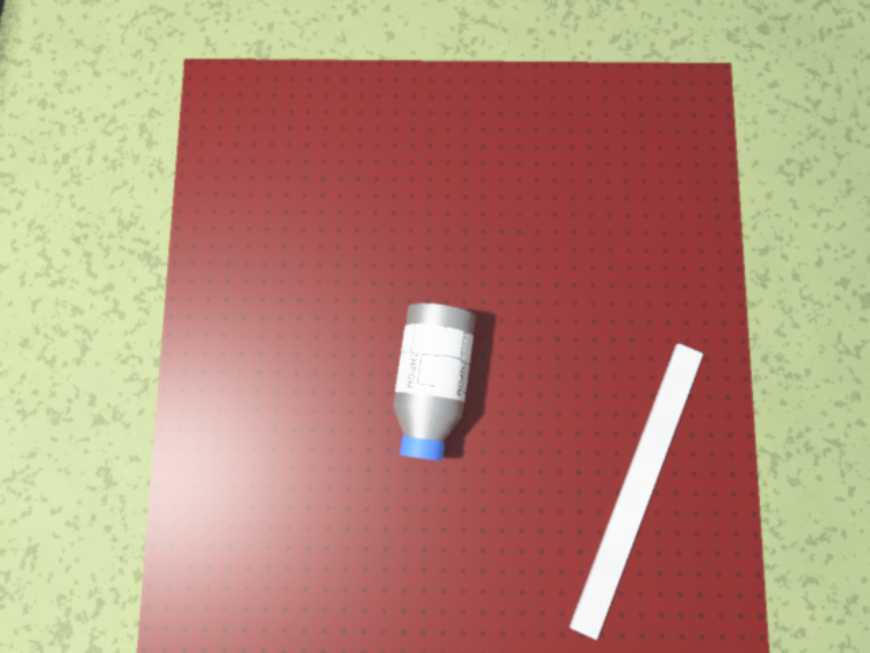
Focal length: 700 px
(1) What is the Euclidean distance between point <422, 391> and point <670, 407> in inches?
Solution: about 7.4 inches
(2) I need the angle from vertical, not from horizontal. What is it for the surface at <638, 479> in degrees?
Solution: about 90°
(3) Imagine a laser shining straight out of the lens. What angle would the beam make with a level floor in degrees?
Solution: about 80°
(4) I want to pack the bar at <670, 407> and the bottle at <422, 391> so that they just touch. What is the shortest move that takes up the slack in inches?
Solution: about 5.1 inches
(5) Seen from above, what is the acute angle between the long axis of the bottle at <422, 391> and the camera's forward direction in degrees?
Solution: about 10°
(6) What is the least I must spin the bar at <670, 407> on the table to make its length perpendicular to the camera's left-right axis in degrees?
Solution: about 25°
